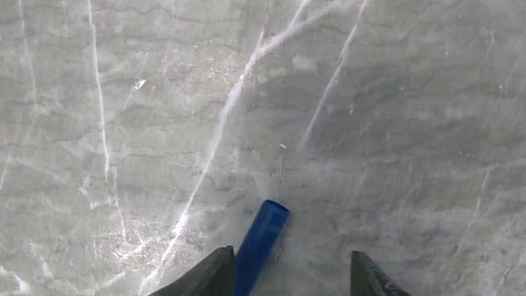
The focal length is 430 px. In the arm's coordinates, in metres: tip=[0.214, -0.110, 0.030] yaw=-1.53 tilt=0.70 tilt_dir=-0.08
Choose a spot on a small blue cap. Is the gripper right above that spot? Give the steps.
Small blue cap: pixel (260, 235)
Spot straight below the gripper: (289, 241)
Gap right in the picture ≈ -0.011 m
Gap up in the picture ≈ 0.004 m
Picture right, in the arm's axes = (cos(yaw), sin(yaw)) = (cos(-1.53), sin(-1.53)) = (0.041, -0.999)
Picture up, in the arm's axes = (-sin(yaw), cos(yaw)) = (0.999, 0.041)
Move = gap right · picture right + gap up · picture up = -0.011 · (0.041, -0.999) + 0.004 · (0.999, 0.041) = (0.004, 0.011) m
Target = tip + move = (0.214, -0.110) + (0.004, 0.011) = (0.218, -0.099) m
Length of the move = √(0.004² + 0.011²) = 0.012 m
Lined up (within 0.02 m)? 0.012 < 0.02, so yes
